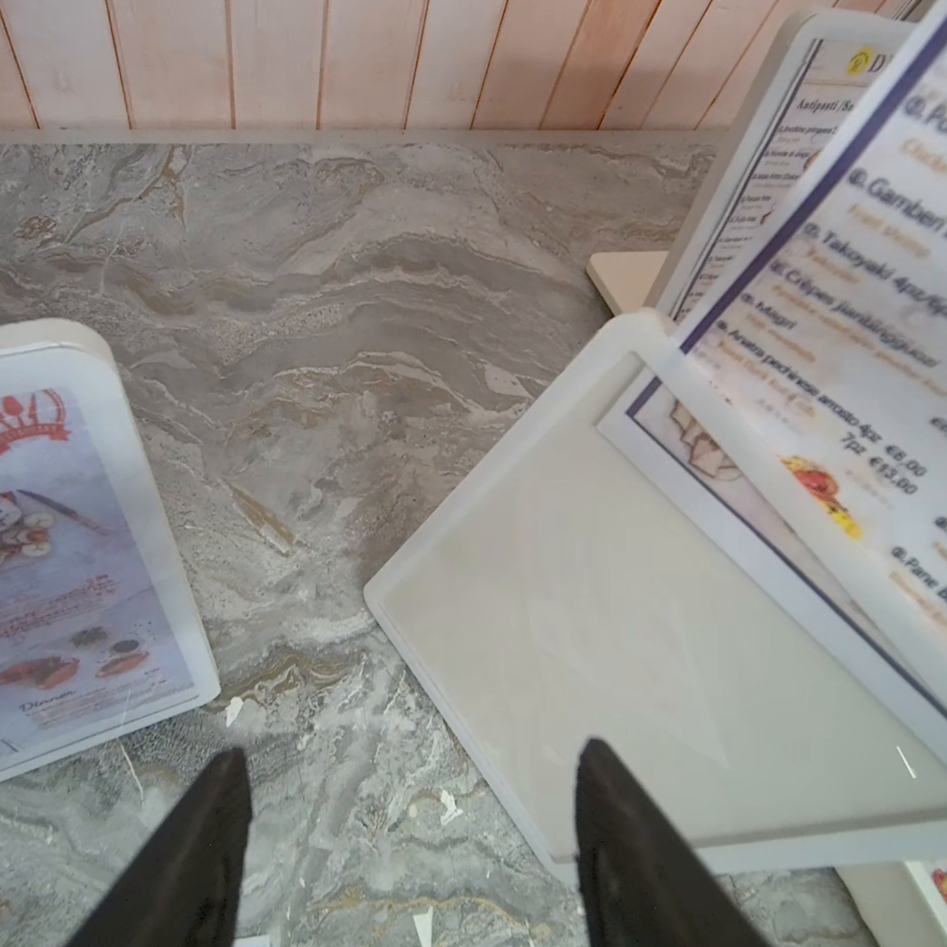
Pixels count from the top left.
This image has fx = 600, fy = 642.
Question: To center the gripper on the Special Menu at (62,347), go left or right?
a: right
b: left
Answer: b: left

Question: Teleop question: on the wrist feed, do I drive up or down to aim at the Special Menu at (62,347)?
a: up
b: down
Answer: a: up

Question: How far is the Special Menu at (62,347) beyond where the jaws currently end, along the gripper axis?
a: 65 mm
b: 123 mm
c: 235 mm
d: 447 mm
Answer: a: 65 mm

